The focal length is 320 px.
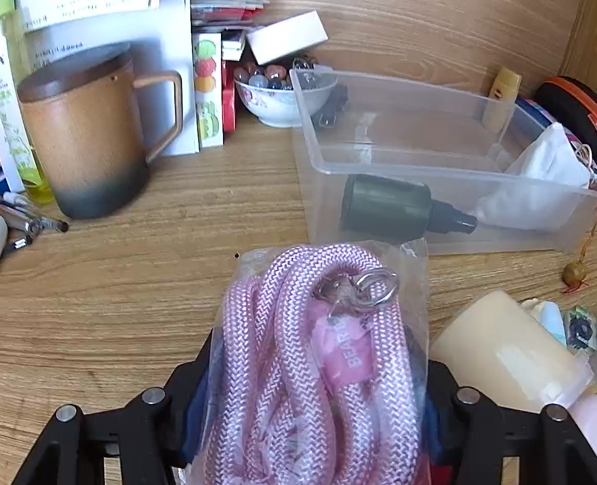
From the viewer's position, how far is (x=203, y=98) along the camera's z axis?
0.248m

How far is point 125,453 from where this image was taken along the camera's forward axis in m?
0.052

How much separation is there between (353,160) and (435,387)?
238 mm

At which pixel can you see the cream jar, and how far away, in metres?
[504, 353], 0.104 metres

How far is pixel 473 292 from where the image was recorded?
0.621 ft

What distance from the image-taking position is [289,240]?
0.209 metres

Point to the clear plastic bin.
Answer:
[442, 177]

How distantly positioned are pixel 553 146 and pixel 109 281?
0.308 meters

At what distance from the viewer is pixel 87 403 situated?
0.121 meters

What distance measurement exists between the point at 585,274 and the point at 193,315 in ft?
1.007

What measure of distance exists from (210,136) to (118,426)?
0.261 metres

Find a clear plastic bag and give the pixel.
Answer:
(320, 400)

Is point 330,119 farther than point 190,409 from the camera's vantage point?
Yes

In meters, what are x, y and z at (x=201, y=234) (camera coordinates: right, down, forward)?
(-0.065, -0.005, 0.207)

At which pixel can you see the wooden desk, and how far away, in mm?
[105, 291], 169 mm

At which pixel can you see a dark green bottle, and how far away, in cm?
[396, 210], 17.1 cm

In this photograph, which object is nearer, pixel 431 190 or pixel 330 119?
pixel 431 190

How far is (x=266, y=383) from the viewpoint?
0.091 metres

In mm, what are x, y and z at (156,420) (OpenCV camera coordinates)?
(-36, 44, 66)

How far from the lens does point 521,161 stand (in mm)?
198

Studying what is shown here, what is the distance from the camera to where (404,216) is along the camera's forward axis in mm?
175

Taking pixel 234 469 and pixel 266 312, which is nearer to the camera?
pixel 234 469

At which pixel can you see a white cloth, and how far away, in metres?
[536, 187], 0.162 metres
